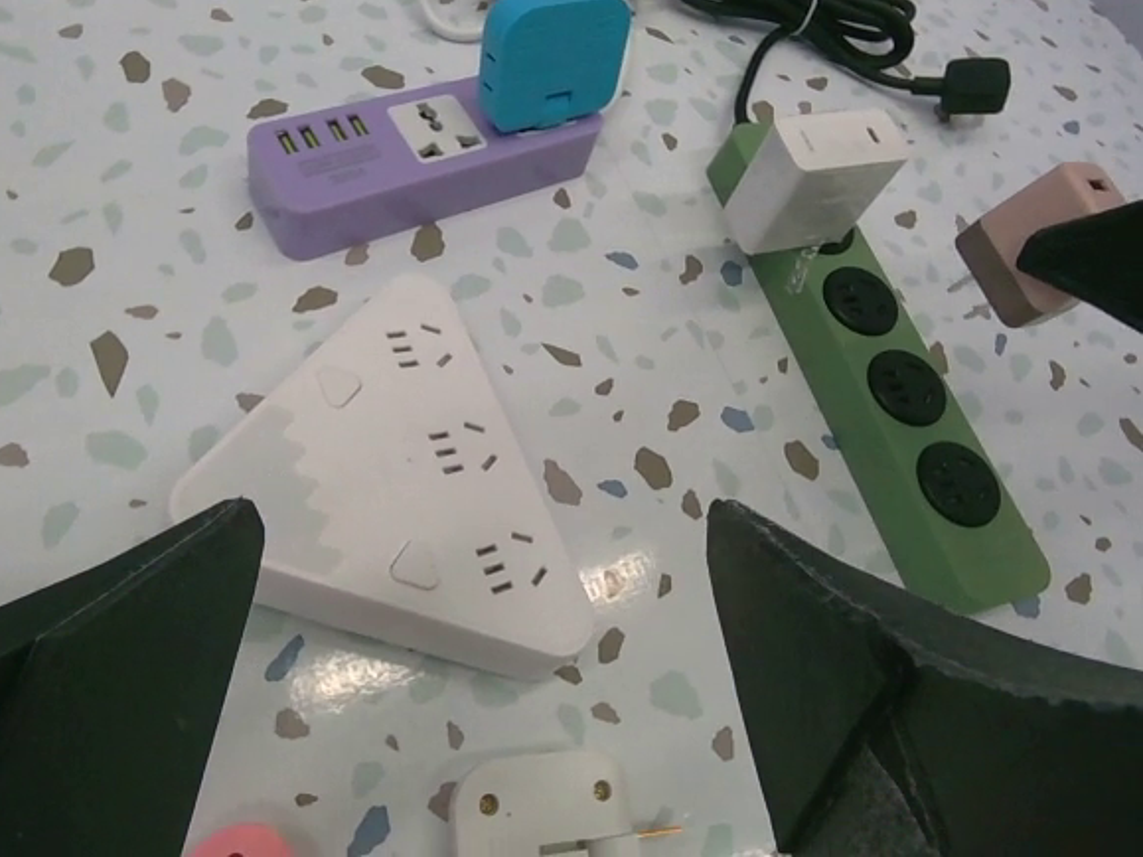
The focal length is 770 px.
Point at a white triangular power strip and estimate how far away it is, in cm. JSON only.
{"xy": [413, 463], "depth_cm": 24.8}
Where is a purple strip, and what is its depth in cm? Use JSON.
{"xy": [413, 158], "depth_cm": 32.0}
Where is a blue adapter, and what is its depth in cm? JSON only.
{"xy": [551, 56], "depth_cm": 31.5}
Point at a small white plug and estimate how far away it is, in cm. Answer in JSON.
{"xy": [541, 808], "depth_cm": 22.8}
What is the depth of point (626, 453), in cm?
31.3
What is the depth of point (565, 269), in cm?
35.1
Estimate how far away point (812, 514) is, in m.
0.321
